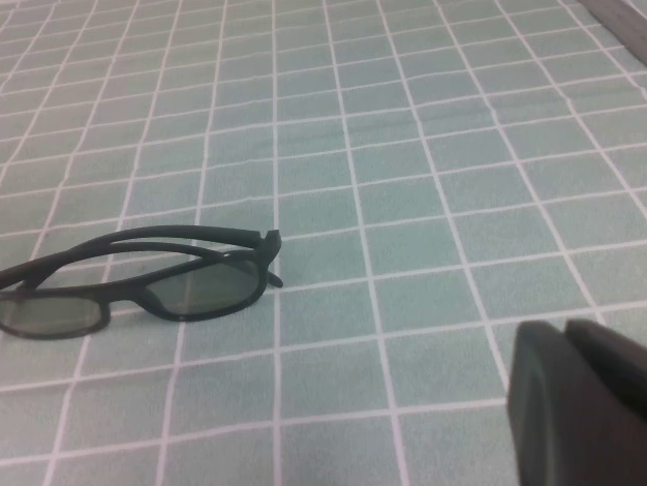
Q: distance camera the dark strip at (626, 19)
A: Approx. 49.4 cm
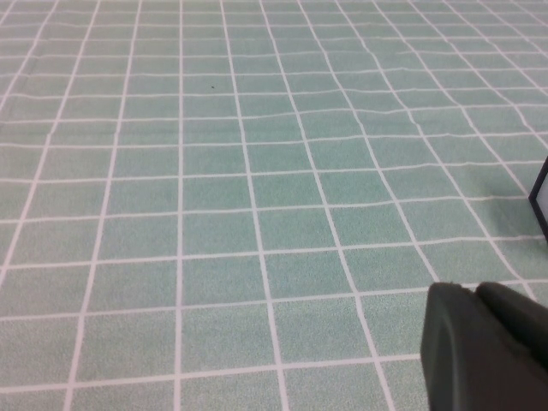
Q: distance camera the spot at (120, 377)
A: Approx. 22.3 cm
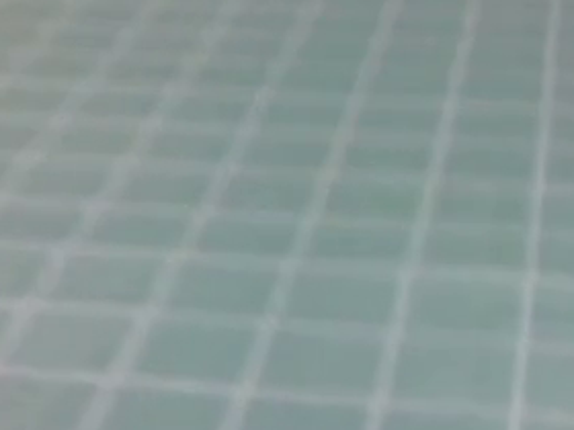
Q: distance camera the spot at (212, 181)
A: Approx. 57.6 cm
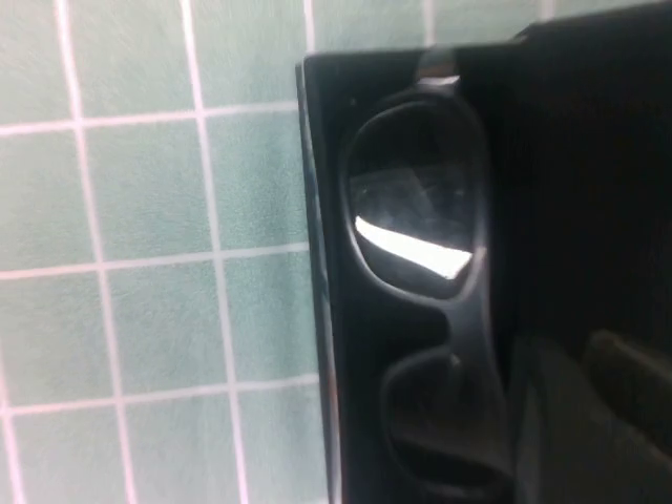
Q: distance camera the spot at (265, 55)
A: Approx. 21.0 cm
